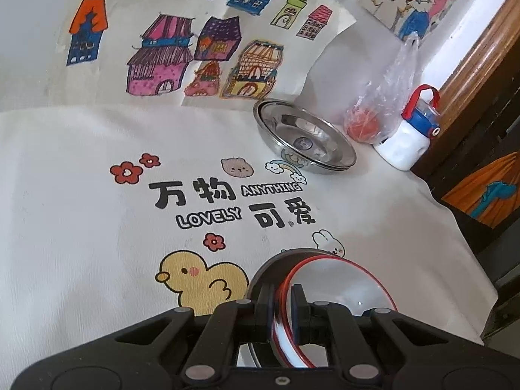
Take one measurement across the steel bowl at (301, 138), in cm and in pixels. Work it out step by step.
Real span: about 15.8 cm
Edges: (253, 112), (351, 166)
Apparent span = sqrt((351 - 253)^2 + (166 - 112)^2) = 112 px
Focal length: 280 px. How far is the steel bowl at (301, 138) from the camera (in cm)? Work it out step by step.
Depth = focal length * real span / apparent span = 280 * 15.8 / 112 = 39.5 cm
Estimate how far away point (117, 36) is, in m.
0.215
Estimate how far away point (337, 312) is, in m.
0.097
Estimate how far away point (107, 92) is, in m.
0.262
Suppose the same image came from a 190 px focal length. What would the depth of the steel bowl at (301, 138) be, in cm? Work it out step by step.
Depth = focal length * real span / apparent span = 190 * 15.8 / 112 = 26.8 cm
